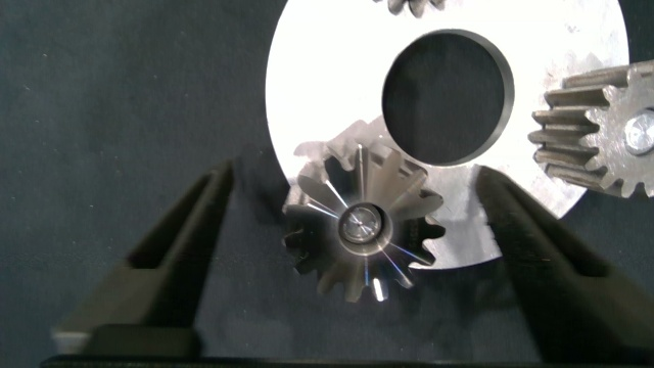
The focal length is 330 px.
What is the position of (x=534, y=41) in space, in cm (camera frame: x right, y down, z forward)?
(7.9, -5.4, 12.4)

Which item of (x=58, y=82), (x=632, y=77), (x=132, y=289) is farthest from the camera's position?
(x=58, y=82)

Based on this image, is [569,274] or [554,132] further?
[554,132]

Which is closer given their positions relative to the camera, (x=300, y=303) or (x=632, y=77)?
(x=632, y=77)

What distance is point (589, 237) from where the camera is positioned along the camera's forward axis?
0.150 m

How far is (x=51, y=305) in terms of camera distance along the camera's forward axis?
0.150 metres

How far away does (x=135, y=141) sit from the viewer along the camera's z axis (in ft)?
0.449

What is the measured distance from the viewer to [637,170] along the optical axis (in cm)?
11.1

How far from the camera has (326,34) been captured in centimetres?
11.9

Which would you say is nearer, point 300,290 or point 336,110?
point 336,110

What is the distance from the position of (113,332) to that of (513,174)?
5.53 inches

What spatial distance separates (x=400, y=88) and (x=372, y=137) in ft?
0.082

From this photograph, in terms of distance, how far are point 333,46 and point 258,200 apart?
0.069 meters

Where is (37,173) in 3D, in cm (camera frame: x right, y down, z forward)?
(-12.2, -0.4, 13.8)

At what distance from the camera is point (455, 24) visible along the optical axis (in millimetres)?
121

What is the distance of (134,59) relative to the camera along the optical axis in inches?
5.15

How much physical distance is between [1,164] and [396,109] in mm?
166

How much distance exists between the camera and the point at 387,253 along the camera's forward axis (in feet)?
0.333

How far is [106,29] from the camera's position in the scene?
12.8 centimetres

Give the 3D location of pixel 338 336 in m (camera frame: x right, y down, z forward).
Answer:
(0.006, 0.073, 0.157)

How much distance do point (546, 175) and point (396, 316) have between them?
0.089 meters

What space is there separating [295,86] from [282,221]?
5.7cm

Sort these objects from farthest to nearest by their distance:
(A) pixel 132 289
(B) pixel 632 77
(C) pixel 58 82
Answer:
(C) pixel 58 82 → (B) pixel 632 77 → (A) pixel 132 289
